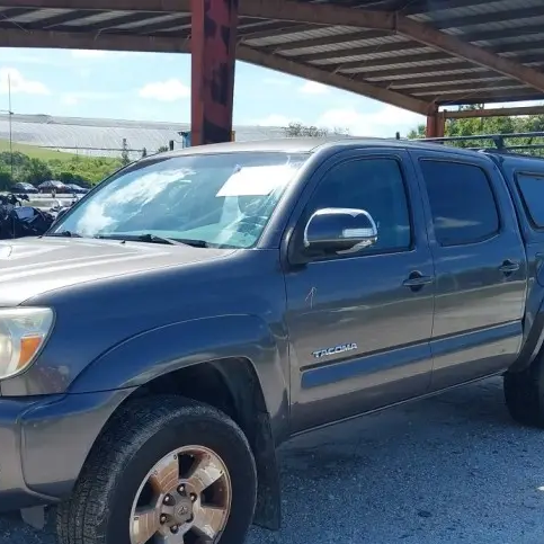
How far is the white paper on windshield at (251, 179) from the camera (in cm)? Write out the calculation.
Edges: (216, 196), (296, 168)
True size ≈ 40.1 cm
Apparent size = √((296 − 216)² + (196 − 168)²) = 85 px
Focal length ≈ 820 px
Depth = focal length × true size ÷ apparent size = 820 × 40.1 ÷ 85 = 386.8 cm
